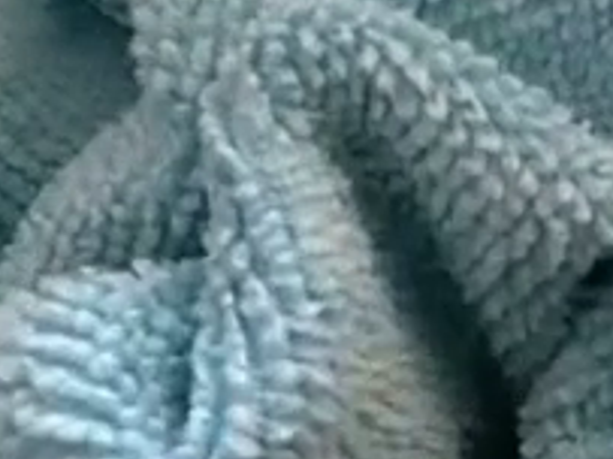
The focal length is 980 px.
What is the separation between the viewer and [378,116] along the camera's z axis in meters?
0.08

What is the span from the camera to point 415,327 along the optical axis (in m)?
0.08

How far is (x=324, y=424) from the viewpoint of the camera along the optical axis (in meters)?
0.07

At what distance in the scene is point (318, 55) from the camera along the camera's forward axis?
0.278ft

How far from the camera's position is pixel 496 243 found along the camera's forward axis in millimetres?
80

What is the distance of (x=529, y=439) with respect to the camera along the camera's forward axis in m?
0.08

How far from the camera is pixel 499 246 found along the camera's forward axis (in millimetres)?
80

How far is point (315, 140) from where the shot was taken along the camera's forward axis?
0.09m
